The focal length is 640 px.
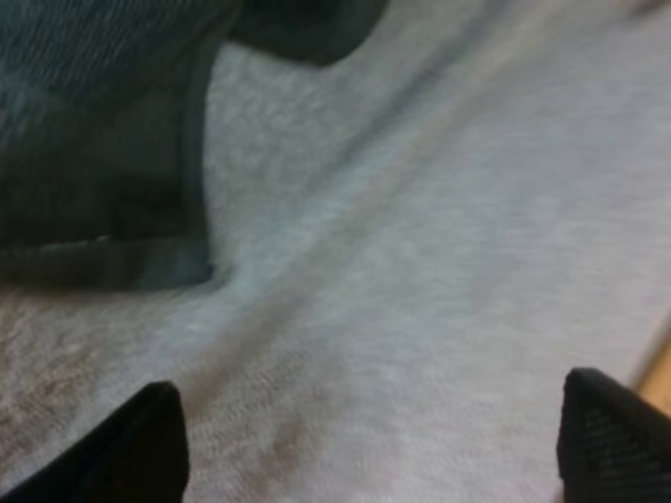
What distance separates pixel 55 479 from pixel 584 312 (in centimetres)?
26.9

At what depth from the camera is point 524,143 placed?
31.1 cm

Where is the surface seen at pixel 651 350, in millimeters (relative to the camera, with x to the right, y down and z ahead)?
(144, 42, 306)

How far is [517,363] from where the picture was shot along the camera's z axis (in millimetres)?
284

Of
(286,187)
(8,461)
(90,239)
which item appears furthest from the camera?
(286,187)

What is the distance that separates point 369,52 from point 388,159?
5.3 cm

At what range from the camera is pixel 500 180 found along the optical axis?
302mm

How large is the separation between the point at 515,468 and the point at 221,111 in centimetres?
19.6

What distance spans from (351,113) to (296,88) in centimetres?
2.7

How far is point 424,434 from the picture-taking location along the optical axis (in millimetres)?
264

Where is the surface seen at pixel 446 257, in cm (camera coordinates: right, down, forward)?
(4.3, -0.3, 28.5)

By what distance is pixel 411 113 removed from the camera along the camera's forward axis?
297mm

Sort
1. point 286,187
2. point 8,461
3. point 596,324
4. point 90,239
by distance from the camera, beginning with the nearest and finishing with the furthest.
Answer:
1. point 8,461
2. point 90,239
3. point 286,187
4. point 596,324

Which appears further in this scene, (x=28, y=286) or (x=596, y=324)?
(x=596, y=324)

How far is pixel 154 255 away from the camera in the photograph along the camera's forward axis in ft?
0.812

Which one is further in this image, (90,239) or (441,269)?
(441,269)

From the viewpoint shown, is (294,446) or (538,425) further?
(538,425)

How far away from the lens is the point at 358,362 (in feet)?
0.860

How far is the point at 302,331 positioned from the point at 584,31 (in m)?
0.223

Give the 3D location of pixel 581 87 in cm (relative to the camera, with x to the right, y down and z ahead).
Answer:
(11.9, -9.0, 33.0)

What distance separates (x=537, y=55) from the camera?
0.327 metres

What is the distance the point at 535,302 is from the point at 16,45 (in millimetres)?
242

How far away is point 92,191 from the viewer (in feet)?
0.807
